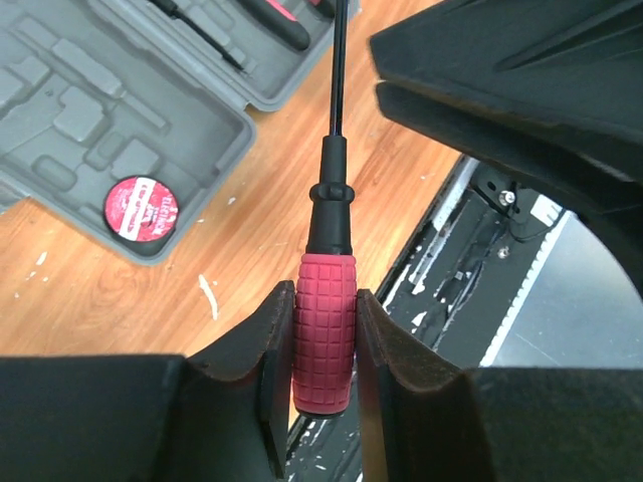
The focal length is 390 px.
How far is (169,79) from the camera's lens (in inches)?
10.35

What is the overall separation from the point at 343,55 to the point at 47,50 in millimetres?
208

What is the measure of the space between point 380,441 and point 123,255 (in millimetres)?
220

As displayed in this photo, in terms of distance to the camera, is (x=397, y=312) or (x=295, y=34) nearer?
(x=295, y=34)

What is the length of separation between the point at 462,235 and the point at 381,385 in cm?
31.0

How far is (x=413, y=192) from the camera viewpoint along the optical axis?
0.34 metres

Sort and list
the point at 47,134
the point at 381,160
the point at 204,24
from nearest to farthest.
the point at 47,134, the point at 204,24, the point at 381,160

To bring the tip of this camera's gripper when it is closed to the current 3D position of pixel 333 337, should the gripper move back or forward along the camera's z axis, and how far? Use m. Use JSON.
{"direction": "back", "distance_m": 0.024}

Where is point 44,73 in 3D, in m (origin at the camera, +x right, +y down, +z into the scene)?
(-0.169, -0.102, 0.232)

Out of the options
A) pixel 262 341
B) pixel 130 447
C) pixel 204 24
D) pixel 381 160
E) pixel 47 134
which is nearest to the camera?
pixel 130 447

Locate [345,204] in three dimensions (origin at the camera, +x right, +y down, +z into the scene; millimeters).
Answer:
(6, -14, 134)

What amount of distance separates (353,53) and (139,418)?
33.1 cm

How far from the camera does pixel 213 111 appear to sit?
27.4cm

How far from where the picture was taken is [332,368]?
0.409 feet

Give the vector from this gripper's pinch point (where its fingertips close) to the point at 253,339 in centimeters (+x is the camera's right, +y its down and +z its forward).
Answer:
(-1.6, 0.3, -5.9)

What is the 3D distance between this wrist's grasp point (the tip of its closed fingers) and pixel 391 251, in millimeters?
190

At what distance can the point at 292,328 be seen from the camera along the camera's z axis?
0.400 feet

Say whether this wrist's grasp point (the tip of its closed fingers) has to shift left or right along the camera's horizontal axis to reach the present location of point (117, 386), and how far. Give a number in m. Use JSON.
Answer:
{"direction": "left", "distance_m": 0.017}

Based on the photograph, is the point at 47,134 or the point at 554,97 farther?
the point at 47,134

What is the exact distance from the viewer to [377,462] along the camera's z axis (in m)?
0.07

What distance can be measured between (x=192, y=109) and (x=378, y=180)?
15.2 centimetres

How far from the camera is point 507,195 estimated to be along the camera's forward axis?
14.22 inches

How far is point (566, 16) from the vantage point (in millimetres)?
94

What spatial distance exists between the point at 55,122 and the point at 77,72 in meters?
0.04

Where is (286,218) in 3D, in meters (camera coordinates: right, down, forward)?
(-0.031, -0.020, 0.300)

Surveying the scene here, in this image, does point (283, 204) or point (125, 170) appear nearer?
point (125, 170)

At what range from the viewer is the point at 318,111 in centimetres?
30.7
